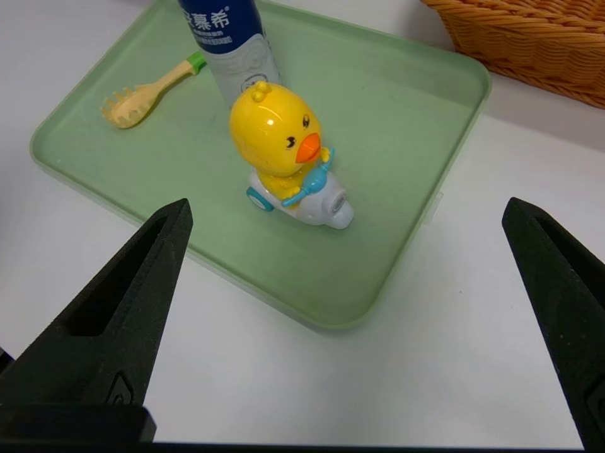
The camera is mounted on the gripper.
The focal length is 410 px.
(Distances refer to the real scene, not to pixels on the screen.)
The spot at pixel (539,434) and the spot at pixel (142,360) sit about 258 mm from each other.
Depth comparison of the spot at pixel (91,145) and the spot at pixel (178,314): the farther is the spot at pixel (91,145).
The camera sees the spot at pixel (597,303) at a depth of 75 mm.
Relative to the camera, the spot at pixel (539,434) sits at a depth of 243 mm.
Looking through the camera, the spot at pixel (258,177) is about 307 mm away.
